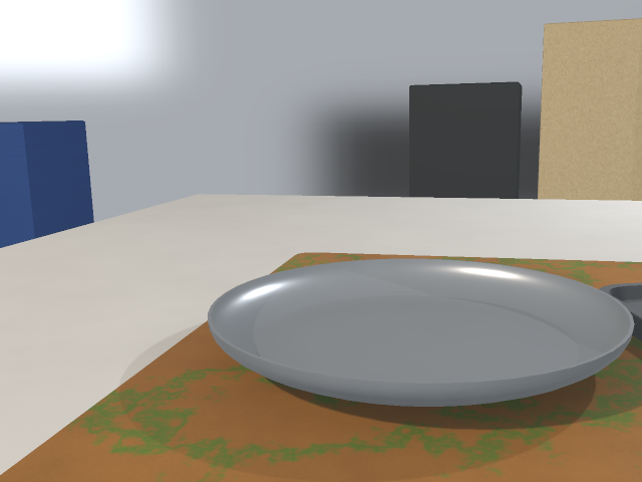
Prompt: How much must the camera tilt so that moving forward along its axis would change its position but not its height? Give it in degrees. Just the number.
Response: 11

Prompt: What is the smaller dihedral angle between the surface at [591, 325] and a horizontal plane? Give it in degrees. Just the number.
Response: 30

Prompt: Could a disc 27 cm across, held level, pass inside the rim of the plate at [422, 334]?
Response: No.

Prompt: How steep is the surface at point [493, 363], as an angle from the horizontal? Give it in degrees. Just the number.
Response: 0

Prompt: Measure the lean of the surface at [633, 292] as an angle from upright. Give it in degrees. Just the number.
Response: 0

